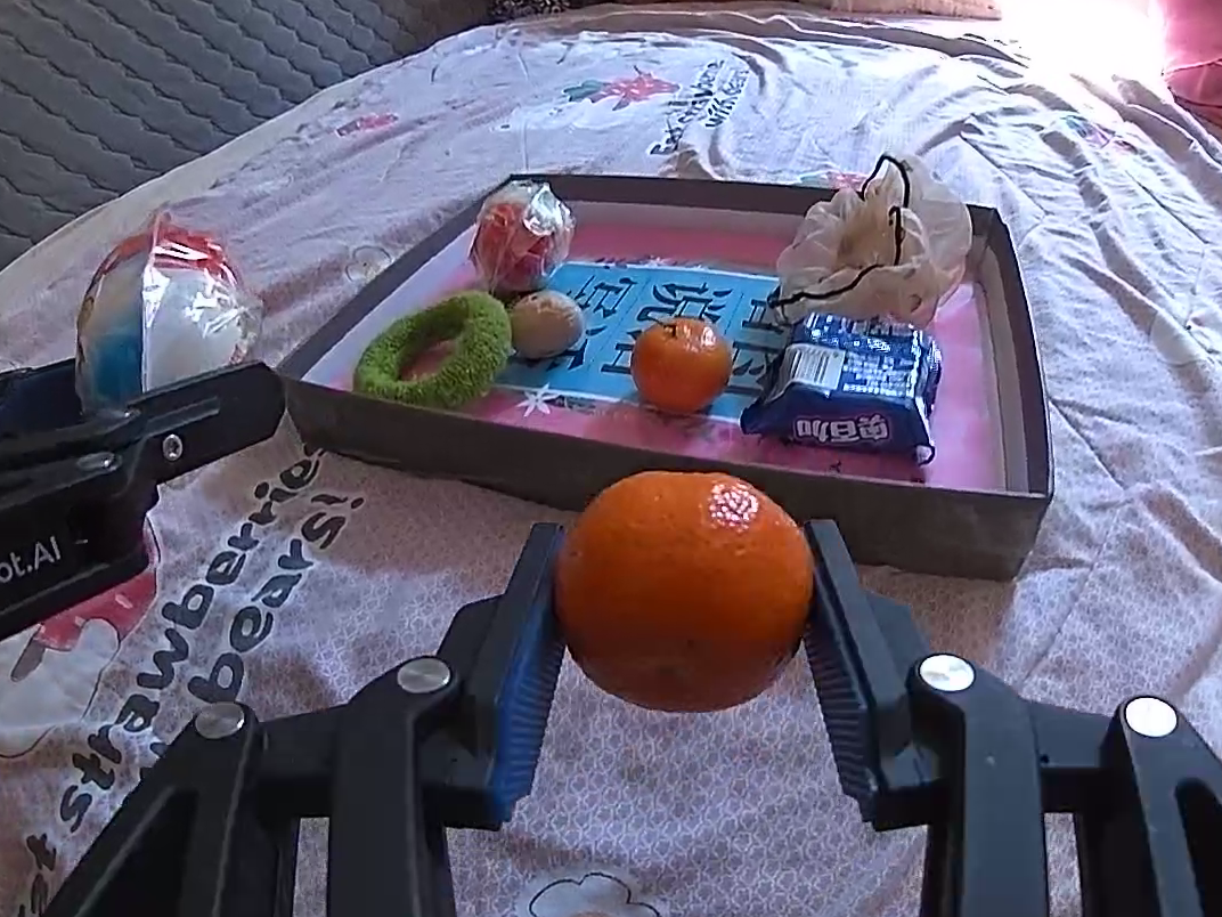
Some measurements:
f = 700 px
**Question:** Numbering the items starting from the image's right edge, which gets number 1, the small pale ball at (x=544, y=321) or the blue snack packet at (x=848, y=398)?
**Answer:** The blue snack packet

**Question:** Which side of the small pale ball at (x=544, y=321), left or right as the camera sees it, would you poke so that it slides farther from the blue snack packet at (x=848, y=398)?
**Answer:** Right

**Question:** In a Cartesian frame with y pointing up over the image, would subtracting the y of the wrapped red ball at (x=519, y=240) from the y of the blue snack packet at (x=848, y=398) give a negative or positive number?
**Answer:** Negative

